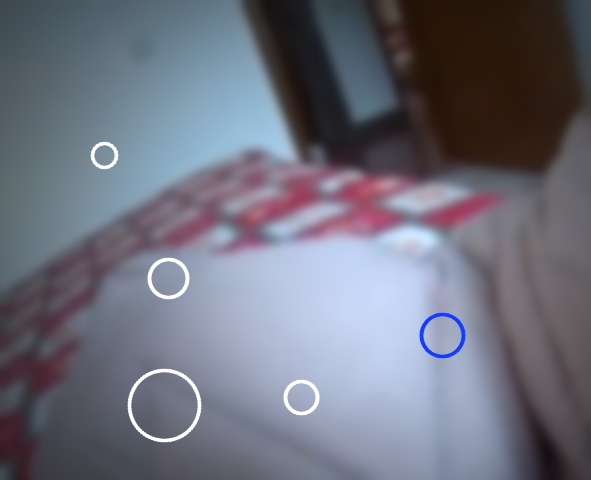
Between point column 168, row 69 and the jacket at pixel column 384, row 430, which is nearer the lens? The jacket at pixel column 384, row 430
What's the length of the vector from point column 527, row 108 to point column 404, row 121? 3.8 ft
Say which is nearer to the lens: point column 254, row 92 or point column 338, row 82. Point column 254, row 92
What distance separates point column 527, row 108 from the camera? 7.1 ft
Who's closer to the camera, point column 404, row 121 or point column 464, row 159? Point column 464, row 159
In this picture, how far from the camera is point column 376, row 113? 10.7 ft
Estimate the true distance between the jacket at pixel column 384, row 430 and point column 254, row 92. 7.0 ft
